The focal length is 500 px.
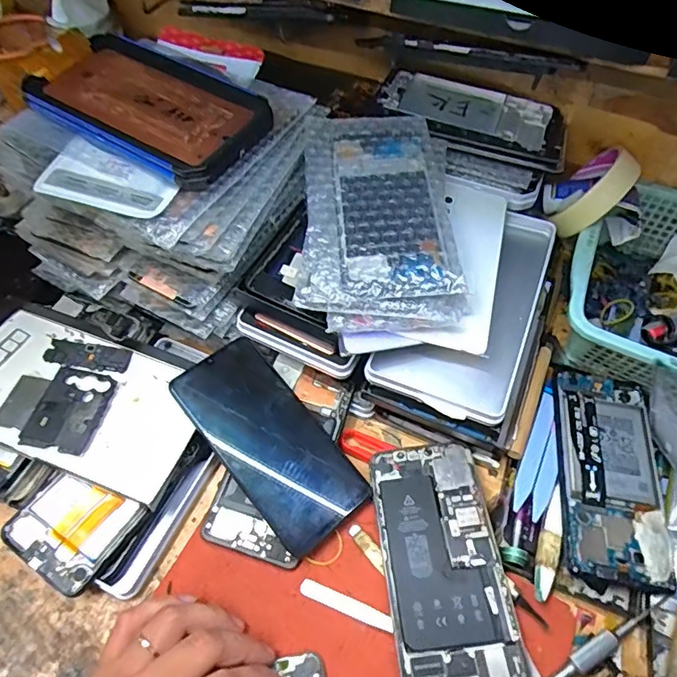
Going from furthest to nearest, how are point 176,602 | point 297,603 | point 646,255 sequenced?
1. point 646,255
2. point 297,603
3. point 176,602

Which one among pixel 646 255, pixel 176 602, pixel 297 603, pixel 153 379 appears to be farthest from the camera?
pixel 646 255

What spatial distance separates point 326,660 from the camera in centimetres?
31.5

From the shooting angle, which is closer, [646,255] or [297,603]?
[297,603]

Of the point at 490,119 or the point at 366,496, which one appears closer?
the point at 366,496

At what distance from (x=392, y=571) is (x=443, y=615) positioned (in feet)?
0.130

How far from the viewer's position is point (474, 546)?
338 millimetres

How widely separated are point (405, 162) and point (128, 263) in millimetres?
226

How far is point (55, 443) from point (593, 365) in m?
0.424

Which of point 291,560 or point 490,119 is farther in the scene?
point 490,119

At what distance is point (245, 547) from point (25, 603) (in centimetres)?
14.7

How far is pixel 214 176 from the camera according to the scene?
33.6 cm

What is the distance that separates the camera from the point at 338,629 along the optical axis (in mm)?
324

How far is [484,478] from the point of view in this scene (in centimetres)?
38.4

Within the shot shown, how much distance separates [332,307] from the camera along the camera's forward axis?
1.065 feet

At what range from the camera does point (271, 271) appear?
387 mm

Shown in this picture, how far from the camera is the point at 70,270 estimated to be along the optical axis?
16.48 inches

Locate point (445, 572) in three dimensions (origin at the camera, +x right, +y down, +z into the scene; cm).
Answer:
(7.0, 15.4, 33.0)

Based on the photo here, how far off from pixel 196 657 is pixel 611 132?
0.491 metres

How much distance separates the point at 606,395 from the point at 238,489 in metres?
0.294

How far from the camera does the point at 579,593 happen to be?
0.341 m

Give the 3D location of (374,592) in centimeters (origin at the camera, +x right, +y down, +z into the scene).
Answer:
(2.4, 17.0, 33.5)

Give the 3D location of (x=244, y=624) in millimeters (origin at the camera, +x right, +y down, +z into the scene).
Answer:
(-60, 183, 320)
